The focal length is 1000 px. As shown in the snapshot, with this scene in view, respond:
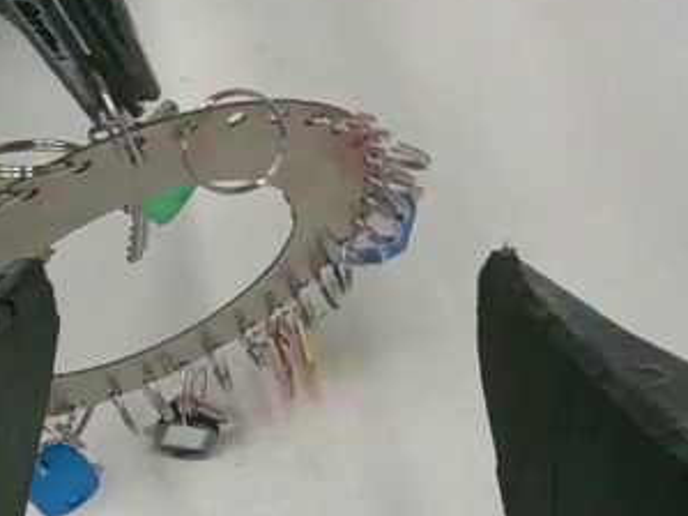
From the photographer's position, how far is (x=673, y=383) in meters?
0.10

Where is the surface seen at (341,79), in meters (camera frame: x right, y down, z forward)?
(-0.002, -0.080, 0.443)

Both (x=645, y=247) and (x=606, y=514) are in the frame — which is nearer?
(x=606, y=514)

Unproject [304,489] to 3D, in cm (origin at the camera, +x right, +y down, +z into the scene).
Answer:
(-1.5, 8.4, 37.6)

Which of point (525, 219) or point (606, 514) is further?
point (525, 219)

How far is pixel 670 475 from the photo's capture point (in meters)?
0.08

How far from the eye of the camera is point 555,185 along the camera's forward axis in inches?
16.77

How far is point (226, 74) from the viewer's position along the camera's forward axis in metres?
0.44

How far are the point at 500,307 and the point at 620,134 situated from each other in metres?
0.32

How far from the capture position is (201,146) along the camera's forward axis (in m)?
0.19

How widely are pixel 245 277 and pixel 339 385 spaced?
0.189ft

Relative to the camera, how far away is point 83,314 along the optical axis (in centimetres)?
39.8

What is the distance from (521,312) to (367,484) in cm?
26.5

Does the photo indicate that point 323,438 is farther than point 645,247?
No

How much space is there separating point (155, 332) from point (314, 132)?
0.21 metres

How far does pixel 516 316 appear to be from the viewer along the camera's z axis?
126 millimetres

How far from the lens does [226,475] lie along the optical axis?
377 mm
